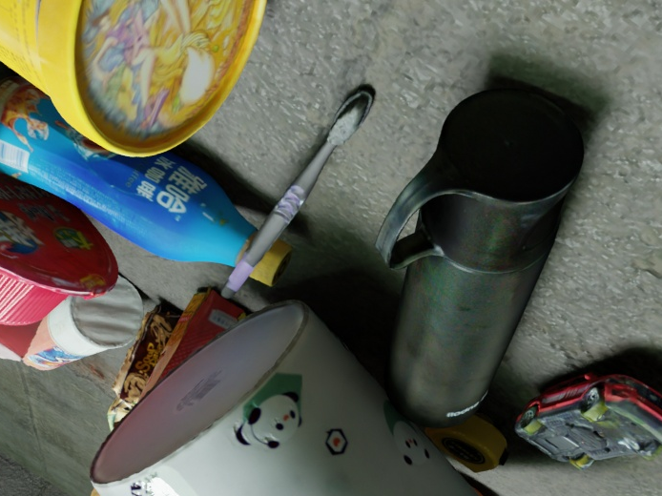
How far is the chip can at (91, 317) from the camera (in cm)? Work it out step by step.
Edges: (22, 358), (145, 307)
True span across the line of sight ≈ 13.5 cm
Span in pixels = √((145 − 22)² + (358 − 307)²) = 133 px
Focal length ≈ 880 px
Depth = focal length × true span / span in pixels = 880 × 13.5 / 133 = 89.3 cm
